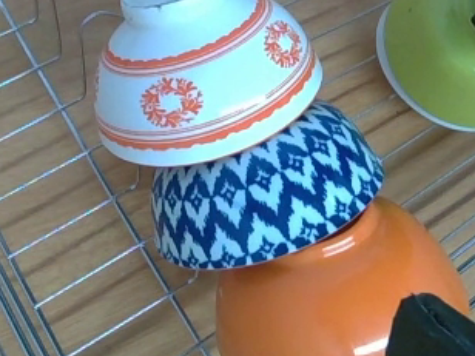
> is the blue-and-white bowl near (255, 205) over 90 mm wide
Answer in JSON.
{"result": false}
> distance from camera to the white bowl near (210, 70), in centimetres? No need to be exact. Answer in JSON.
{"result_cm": 25}
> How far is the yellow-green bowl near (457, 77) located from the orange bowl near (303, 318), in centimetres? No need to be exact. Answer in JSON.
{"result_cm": 19}
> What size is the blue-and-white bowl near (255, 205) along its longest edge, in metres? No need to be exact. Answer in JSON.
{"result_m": 0.10}
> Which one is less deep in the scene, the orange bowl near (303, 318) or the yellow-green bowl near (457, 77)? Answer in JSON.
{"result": "orange bowl"}
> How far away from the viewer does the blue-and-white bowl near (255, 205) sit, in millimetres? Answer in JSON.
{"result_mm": 245}
